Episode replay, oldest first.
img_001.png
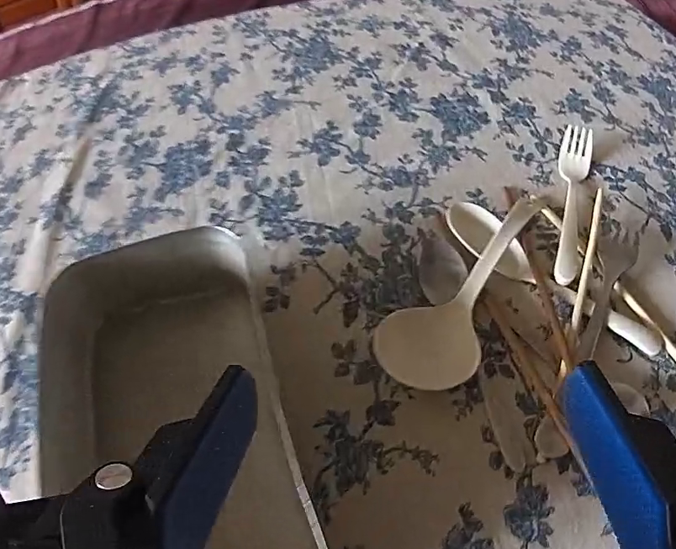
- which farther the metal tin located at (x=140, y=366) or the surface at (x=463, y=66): The surface at (x=463, y=66).
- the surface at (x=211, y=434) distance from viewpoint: 9.7 cm.
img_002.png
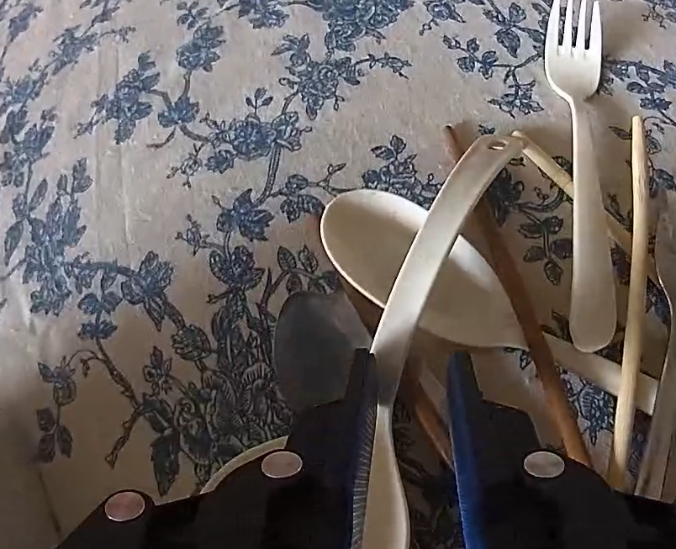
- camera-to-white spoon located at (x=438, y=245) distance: 14.0 cm.
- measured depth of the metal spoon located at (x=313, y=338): 15.4 cm.
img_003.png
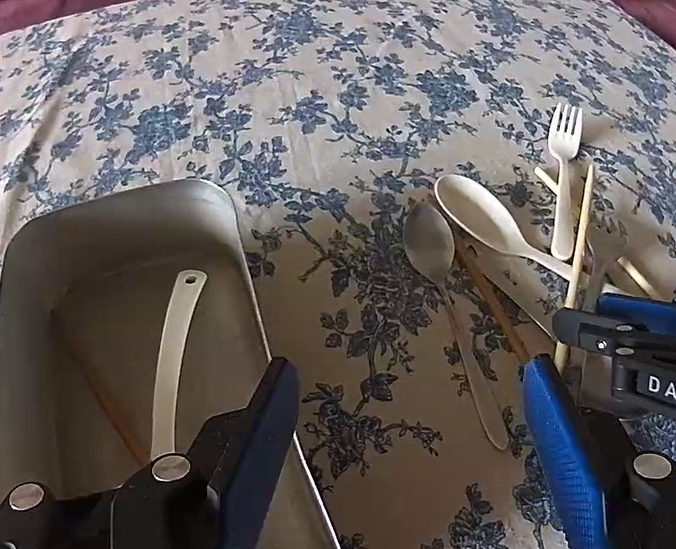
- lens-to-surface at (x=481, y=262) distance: 29.1 cm.
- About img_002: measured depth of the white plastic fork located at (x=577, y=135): 16.4 cm.
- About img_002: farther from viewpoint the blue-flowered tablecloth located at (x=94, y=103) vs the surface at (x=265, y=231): The blue-flowered tablecloth located at (x=94, y=103).
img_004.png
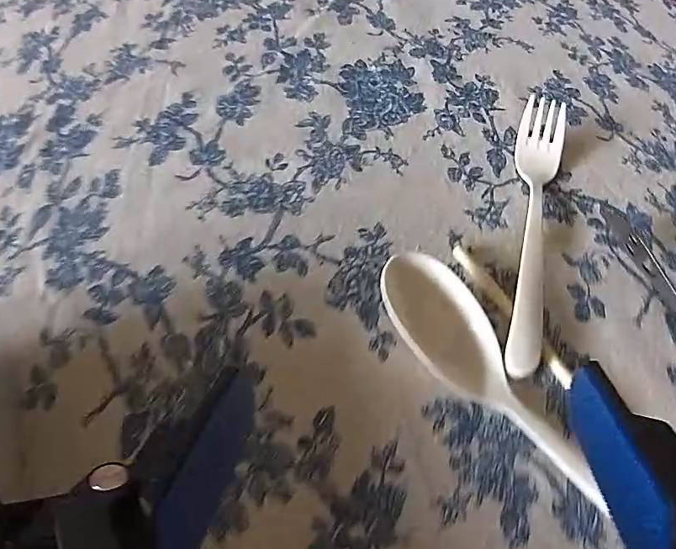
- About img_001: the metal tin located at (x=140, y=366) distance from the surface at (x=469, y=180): 25.9 cm.
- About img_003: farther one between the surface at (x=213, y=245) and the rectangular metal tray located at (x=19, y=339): The surface at (x=213, y=245).
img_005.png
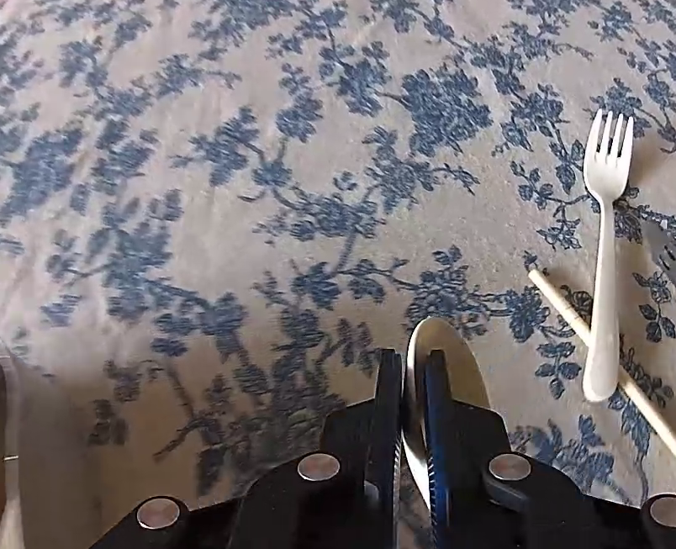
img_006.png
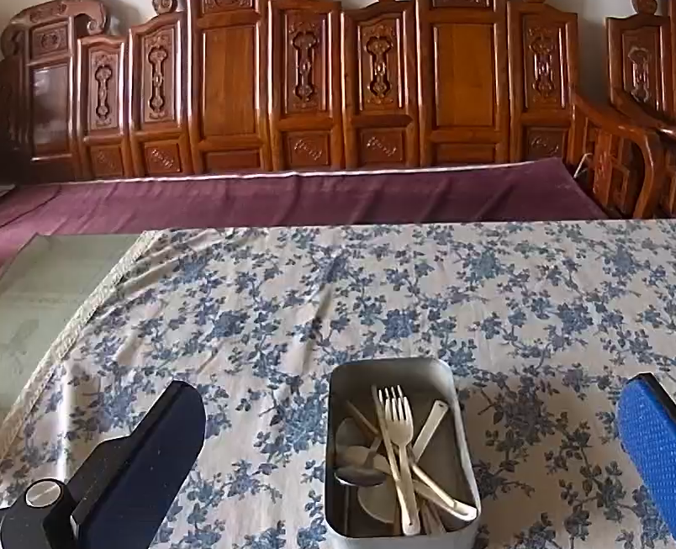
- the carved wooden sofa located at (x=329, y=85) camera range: 146.3 cm.
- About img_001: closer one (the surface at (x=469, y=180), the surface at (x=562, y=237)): The surface at (x=562, y=237).
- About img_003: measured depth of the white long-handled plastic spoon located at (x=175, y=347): 22.8 cm.
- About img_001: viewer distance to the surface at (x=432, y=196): 35.7 cm.
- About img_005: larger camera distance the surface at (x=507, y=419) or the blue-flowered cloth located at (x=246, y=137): The blue-flowered cloth located at (x=246, y=137).
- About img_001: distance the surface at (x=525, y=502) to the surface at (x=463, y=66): 39.8 cm.
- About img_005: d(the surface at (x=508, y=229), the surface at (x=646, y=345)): 8.2 cm.
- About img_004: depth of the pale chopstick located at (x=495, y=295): 20.5 cm.
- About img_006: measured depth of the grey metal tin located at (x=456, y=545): 36.2 cm.
